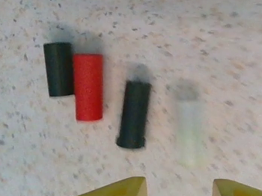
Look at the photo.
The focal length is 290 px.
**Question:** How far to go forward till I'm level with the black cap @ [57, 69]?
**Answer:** 0.081m

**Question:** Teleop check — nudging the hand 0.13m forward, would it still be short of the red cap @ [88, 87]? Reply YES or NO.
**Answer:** NO

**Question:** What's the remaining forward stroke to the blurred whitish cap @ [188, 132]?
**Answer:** 0.073m

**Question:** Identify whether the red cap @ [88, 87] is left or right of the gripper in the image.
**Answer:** left

